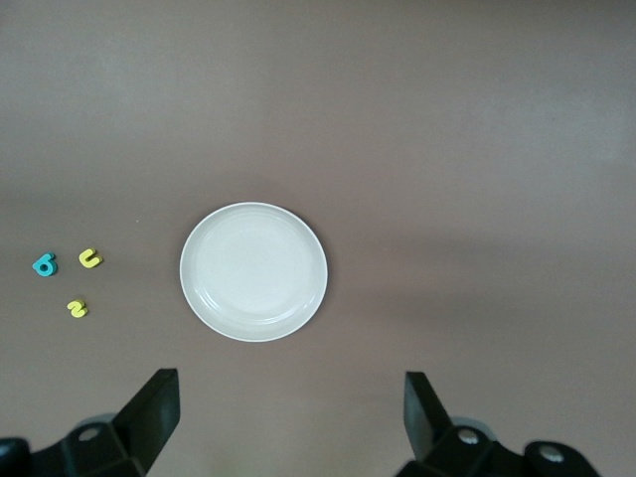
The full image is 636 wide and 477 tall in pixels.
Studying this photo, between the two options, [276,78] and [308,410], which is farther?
[308,410]

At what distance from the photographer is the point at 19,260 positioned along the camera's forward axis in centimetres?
53.7

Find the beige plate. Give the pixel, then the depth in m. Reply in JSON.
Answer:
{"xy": [252, 272], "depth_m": 0.542}

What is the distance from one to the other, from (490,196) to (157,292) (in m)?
0.487

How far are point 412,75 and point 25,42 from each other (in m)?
0.484

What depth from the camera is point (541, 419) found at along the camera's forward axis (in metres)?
0.605

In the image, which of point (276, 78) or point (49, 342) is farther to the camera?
point (49, 342)

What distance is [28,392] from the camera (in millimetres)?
586

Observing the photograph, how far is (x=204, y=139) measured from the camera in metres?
0.502

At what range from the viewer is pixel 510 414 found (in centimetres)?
60.2

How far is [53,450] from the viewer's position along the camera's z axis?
103 millimetres

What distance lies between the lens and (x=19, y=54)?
1.559ft

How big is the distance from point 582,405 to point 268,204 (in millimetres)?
580

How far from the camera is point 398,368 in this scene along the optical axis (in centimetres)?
58.2

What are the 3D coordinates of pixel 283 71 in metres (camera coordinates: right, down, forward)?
(-0.046, -0.213, 0.483)

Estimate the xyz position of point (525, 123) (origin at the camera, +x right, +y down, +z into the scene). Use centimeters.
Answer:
(26.9, -15.3, 50.2)

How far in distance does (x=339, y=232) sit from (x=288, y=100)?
0.185 meters

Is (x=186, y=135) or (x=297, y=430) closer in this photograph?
(x=186, y=135)
